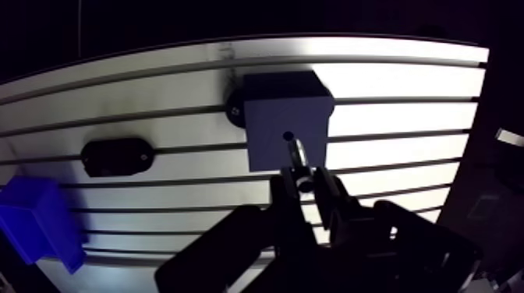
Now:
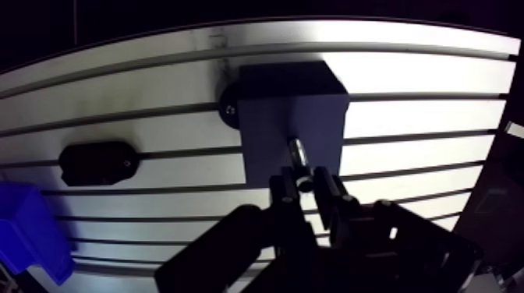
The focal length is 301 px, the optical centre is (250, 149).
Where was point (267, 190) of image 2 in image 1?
[265, 182]
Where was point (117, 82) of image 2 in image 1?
[139, 86]
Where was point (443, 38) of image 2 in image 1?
[417, 50]
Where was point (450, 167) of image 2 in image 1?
[429, 163]
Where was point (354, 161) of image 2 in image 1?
[338, 156]
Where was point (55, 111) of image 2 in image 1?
[80, 111]
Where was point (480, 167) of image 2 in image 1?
[457, 163]
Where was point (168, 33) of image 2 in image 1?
[184, 46]
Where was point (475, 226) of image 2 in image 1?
[468, 230]
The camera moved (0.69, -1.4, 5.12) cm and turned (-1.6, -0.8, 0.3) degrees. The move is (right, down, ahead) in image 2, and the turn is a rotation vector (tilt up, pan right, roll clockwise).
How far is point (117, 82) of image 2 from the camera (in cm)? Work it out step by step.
Match in image 1: (139, 86)
Lens distortion: too large to triangulate
Depth by eye ≈ 25.5 cm
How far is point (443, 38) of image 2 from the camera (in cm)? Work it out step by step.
Match in image 1: (417, 50)
Lens distortion: too large to triangulate
Depth by eye ≈ 22.9 cm
